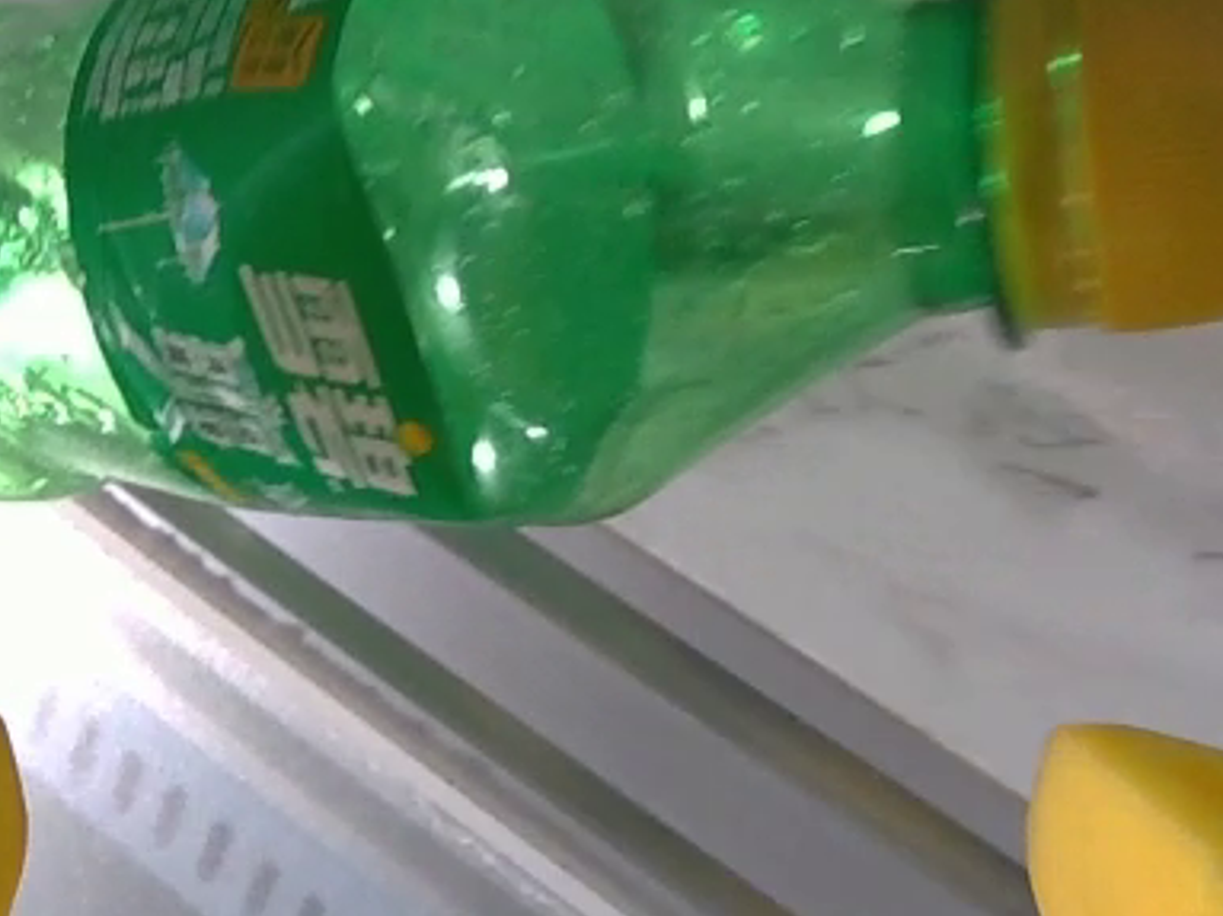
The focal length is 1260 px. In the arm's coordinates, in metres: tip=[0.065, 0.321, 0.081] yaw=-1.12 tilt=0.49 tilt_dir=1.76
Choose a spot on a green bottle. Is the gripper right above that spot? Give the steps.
Green bottle: pixel (439, 202)
Where the gripper would land: (797, 445)
Gap right in the image ≈ -0.015 m
Gap up in the image ≈ 0.040 m
Image right, in the arm's axes = (cos(yaw), sin(yaw)) = (cos(-1.12), sin(-1.12)) = (0.436, -0.900)
Image up, in the arm's axes = (-sin(yaw), cos(yaw)) = (0.900, 0.436)
Move = gap right * image right + gap up * image up = -0.015 * (0.436, -0.900) + 0.040 * (0.900, 0.436) = (0.029, 0.031) m
Target = tip + move = (0.065, 0.321) + (0.029, 0.031) = (0.094, 0.352) m
Distance to move = sqrt(0.029^2 + 0.031^2) = 0.042 m
Lined up (within 0.02 m)? 0.042 >= 0.02, so no
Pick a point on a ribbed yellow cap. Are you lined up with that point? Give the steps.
Ribbed yellow cap: pixel (1128, 75)
Where the gripper would land: (797, 445)
Gap right in the image ≈ 0.032 m
Gap up in the image ≈ 0.051 m
Image right, in the arm's axes = (cos(yaw), sin(yaw)) = (cos(-1.12), sin(-1.12)) = (0.436, -0.900)
Image up, in the arm's axes = (-sin(yaw), cos(yaw)) = (0.900, 0.436)
Move = gap right * image right + gap up * image up = 0.032 * (0.436, -0.900) + 0.051 * (0.900, 0.436) = (0.060, -0.007) m
Target = tip + move = (0.065, 0.321) + (0.060, -0.007) = (0.125, 0.314) m
Distance to move = sqrt(0.060^2 + (-0.007)^2) = 0.060 m
Lined up (within 0.02 m)? 0.060 >= 0.02, so no
